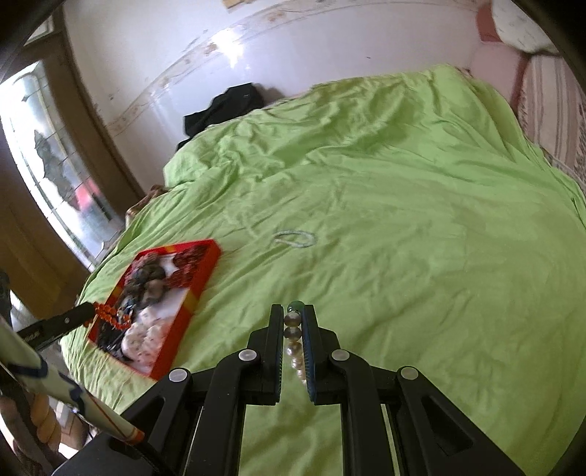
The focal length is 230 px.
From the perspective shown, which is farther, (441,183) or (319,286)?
(441,183)

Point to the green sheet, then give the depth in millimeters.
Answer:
[421,220], 284 millimeters

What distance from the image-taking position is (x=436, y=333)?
17.5cm

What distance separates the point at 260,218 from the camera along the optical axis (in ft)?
1.421

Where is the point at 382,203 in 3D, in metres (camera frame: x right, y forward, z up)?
(0.153, 0.343, 0.081)

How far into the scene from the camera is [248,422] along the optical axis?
16.8 centimetres

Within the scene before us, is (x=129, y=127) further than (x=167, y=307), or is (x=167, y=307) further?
(x=129, y=127)

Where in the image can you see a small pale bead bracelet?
(295,238)

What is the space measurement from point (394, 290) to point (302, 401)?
0.152 m

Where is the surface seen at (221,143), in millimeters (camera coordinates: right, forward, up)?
(-214, 624, 343)

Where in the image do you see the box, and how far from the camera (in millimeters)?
(205, 271), 354 millimeters

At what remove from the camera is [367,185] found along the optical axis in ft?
1.291

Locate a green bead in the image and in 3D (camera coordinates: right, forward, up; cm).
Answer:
(296, 306), at (0.4, 11.8, -2.9)

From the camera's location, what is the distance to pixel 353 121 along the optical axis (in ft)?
1.449

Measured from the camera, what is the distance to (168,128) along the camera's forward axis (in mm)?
885

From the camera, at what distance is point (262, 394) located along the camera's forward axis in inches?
2.53

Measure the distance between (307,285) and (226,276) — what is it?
136 mm

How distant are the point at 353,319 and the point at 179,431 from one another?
205 mm

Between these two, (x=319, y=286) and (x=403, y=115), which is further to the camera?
(x=403, y=115)

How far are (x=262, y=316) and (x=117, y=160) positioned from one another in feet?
4.427

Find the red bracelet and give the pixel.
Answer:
[114,317]

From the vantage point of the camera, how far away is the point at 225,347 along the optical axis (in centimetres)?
24.2

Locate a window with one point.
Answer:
(55,165)
